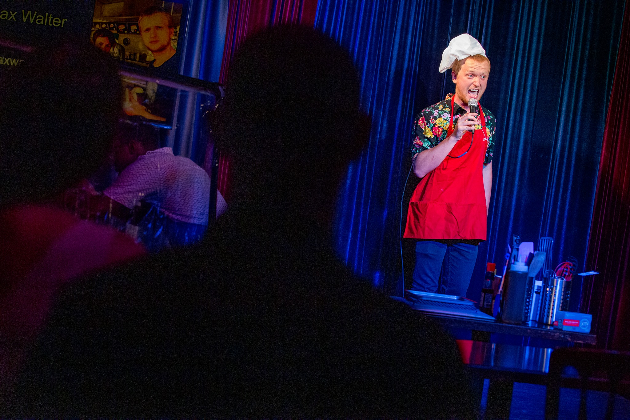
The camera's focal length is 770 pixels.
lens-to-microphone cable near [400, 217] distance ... 4.30 m.
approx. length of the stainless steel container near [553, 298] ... 0.17 m.
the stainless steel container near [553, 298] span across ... 0.09 m.
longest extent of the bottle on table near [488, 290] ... 0.19 m.
